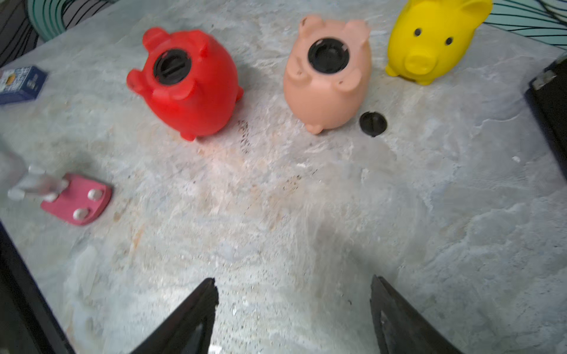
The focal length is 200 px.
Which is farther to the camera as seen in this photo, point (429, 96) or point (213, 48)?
point (429, 96)

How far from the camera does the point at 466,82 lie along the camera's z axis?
32.0 centimetres

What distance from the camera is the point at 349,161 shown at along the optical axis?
265 mm

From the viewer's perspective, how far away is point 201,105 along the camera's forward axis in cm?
21.9

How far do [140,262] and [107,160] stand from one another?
0.15m

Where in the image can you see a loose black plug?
(372, 123)

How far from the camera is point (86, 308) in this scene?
7.97 inches

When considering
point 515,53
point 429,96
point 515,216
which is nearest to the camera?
point 515,216

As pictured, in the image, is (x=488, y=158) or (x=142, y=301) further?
(x=488, y=158)

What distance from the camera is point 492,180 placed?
252 millimetres

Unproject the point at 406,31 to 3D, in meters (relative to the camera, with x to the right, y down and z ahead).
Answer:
(0.151, -0.172, 0.256)

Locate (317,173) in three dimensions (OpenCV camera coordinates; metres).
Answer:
(0.038, -0.002, 0.259)

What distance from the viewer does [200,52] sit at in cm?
21.3

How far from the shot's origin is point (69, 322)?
19.8cm

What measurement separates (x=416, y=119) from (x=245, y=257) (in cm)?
29.4

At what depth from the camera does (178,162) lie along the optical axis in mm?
269

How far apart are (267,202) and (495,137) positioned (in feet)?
1.06

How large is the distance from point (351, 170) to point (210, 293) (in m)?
0.21
